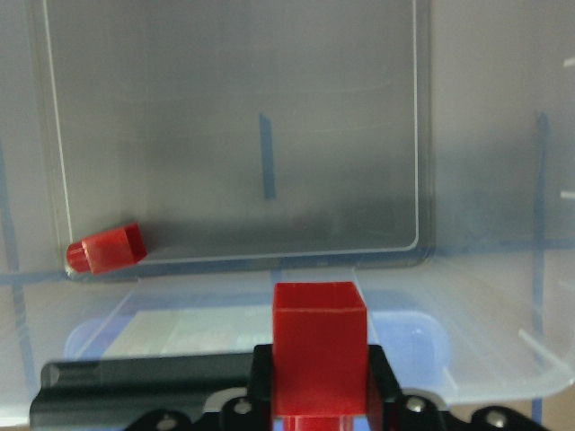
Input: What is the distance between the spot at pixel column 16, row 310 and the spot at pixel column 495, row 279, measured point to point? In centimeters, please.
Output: ~41 cm
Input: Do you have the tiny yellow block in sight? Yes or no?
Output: No
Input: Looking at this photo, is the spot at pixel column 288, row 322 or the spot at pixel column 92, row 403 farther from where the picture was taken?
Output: The spot at pixel column 92, row 403
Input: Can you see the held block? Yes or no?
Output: Yes
